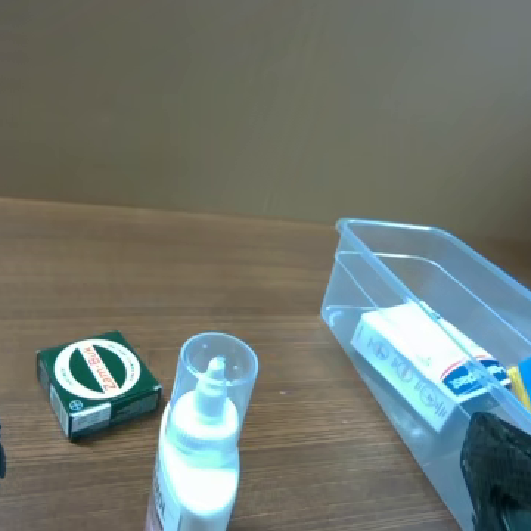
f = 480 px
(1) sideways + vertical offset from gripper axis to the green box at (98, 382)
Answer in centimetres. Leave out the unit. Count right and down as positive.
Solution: -8.9, +13.3
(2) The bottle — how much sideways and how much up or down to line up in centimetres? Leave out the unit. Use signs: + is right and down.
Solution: -1.3, +7.7
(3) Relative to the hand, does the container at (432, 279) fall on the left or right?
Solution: right
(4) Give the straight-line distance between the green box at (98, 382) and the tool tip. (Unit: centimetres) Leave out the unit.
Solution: 23.8
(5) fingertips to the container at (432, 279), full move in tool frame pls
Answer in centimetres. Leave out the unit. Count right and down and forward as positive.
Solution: +20.5, +15.7, +36.8
